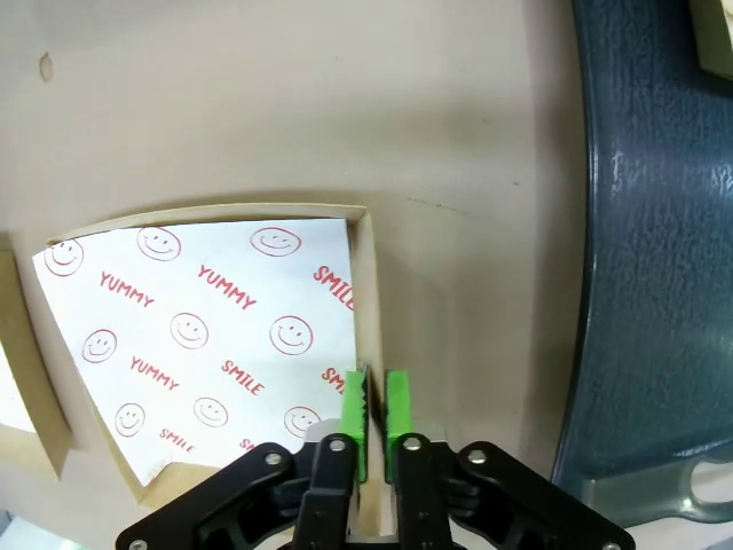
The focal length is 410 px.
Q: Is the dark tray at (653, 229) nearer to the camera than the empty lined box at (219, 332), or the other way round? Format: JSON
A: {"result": "dark tray"}
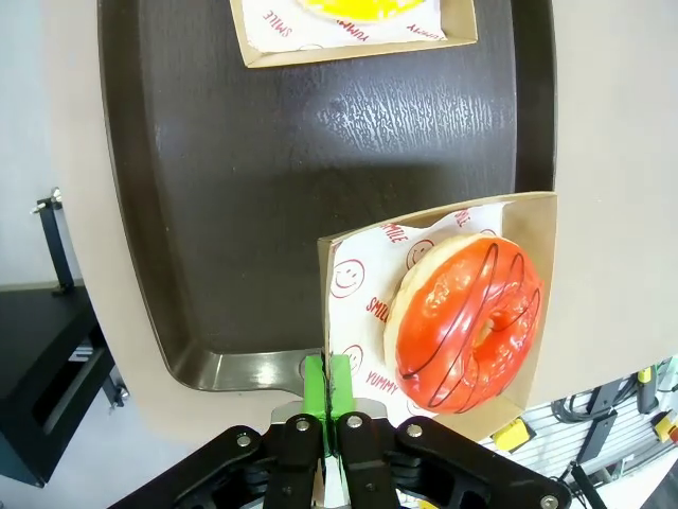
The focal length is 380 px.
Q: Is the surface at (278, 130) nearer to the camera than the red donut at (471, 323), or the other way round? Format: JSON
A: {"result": "red donut at (471, 323)"}
